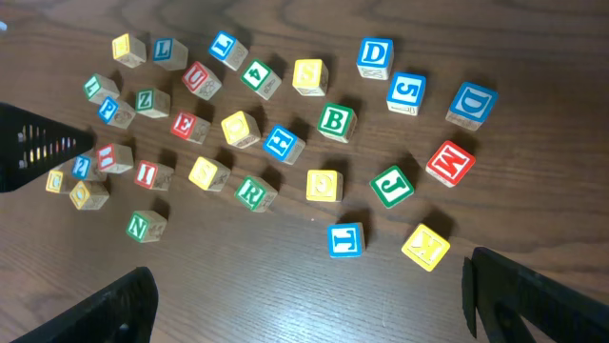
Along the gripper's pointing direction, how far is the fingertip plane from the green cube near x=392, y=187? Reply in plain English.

Approximately 7.1 inches.

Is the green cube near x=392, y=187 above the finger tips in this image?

Yes.

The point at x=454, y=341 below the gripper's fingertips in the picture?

Yes.

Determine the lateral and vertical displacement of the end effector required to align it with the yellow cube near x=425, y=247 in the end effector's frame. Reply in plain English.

Move 4.2 inches to the right and 3.9 inches down.

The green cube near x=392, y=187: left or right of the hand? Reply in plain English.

Hmm, right.

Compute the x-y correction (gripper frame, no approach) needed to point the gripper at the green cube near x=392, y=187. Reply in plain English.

The alignment correction needed for the green cube near x=392, y=187 in the gripper's frame is 3.2 inches to the right and 2.4 inches down.

